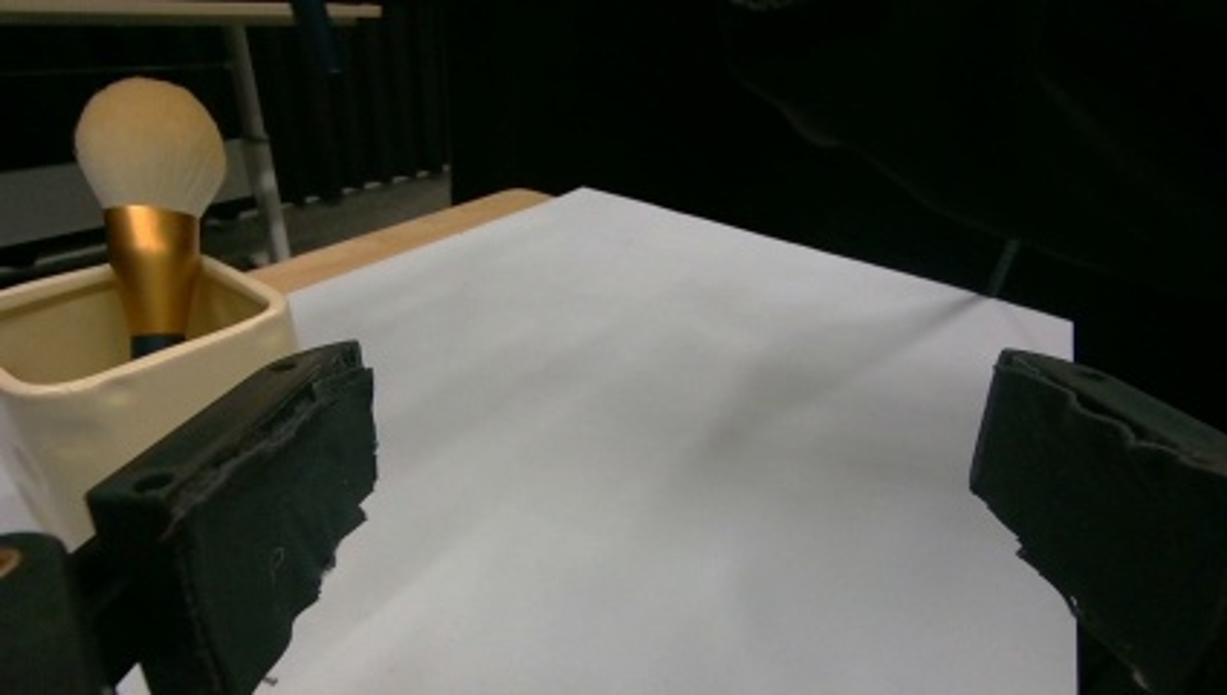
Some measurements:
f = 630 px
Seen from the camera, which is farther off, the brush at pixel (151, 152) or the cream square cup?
brush
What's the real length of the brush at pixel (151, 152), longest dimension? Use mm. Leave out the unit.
82
